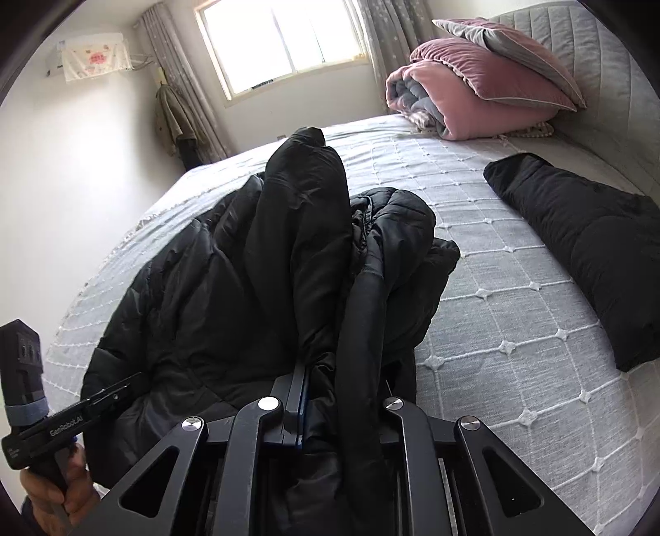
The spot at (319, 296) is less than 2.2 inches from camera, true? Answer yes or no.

no

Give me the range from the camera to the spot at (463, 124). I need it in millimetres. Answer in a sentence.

The range from the camera to the spot at (463, 124) is 594 millimetres.

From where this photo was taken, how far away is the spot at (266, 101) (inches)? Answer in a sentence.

Measured from the camera, the spot at (266, 101) is 73.4 inches away.

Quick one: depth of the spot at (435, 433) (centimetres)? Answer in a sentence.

Measured from the camera, the spot at (435, 433) is 6.3 centimetres away.

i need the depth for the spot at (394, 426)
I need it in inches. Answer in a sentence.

From the lens, the spot at (394, 426) is about 2.8 inches away.

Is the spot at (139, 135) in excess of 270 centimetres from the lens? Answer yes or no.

no

